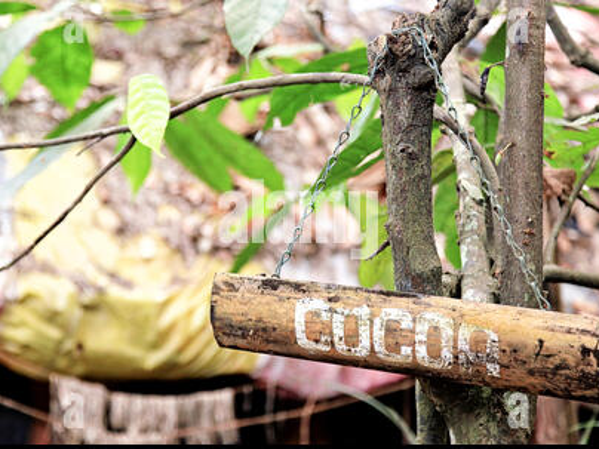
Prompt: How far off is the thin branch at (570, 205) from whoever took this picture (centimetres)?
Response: 133.6 cm

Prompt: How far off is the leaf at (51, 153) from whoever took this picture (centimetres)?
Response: 124.6 cm

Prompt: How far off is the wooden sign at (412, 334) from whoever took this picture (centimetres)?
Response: 106.3 cm

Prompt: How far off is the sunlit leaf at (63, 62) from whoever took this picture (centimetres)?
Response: 145.2 cm

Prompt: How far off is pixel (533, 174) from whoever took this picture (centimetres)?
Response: 117.3 cm

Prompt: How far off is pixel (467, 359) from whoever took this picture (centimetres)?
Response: 105.3 cm

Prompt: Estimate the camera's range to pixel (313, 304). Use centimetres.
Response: 109.0 cm

